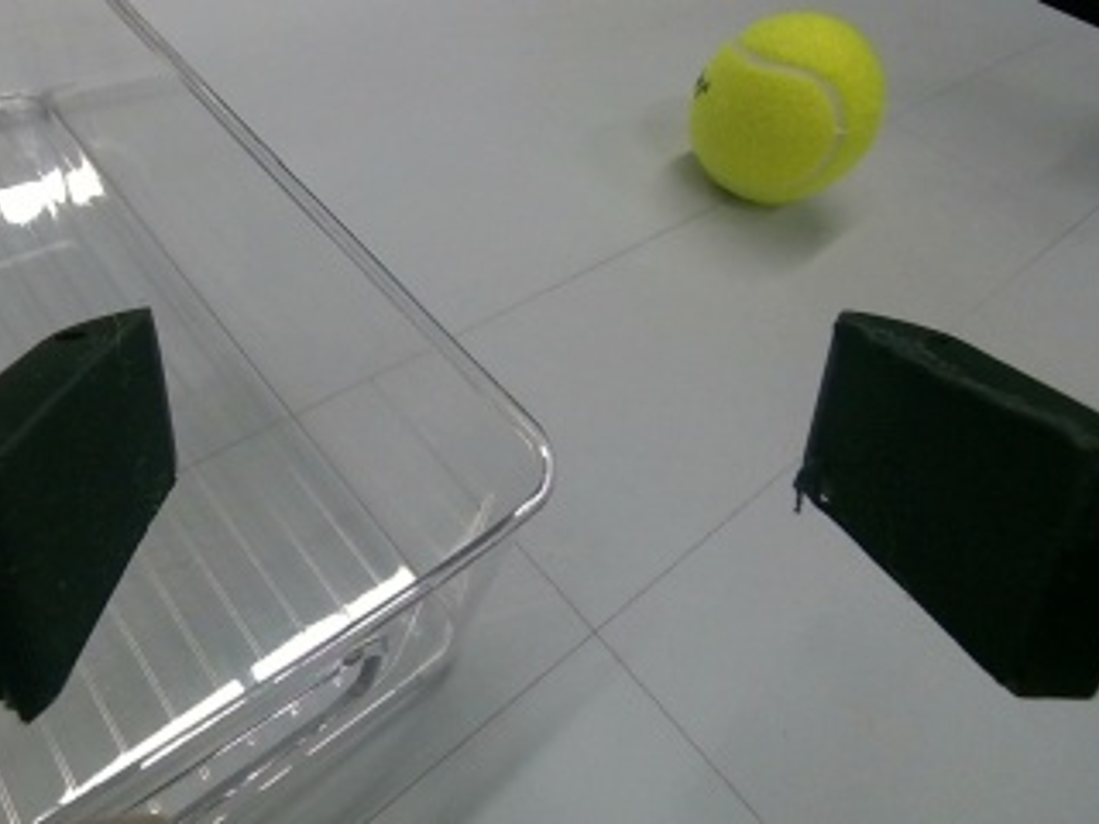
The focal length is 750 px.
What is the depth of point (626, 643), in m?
0.177
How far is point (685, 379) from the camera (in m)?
0.233
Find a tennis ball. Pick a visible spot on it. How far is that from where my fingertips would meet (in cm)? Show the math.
Where the fingertips would meet: at (476, 380), depth ≈ 10.8 cm
Tennis ball: at (788, 87), depth ≈ 25.1 cm
Forward = object depth - fingertip depth = 25.1 - 10.8 = 14.3 cm
Right of the fingertips ≈ 11.2 cm
Down from the fingertips ≈ -10.6 cm
Total distance = √(forward² + right² + down²) = √(14.3² + 11.2² + (-10.6)²) = 21.0 cm
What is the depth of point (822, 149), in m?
0.257
